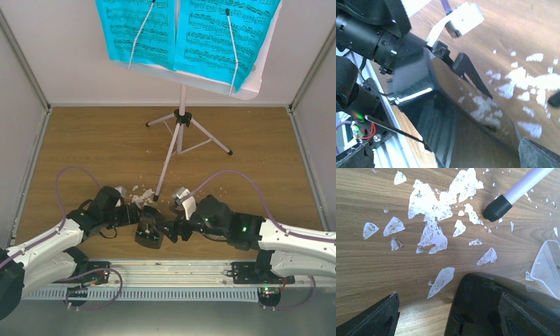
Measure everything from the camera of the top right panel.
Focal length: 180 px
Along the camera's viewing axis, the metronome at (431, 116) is 4.0 inches out.
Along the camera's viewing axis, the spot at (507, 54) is 13.2 inches out.
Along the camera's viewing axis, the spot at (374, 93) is 16.4 inches out.
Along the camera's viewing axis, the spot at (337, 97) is 11.3 inches out.
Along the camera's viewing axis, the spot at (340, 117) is 16.6 inches out.
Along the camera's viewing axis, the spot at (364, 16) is 6.8 inches out.
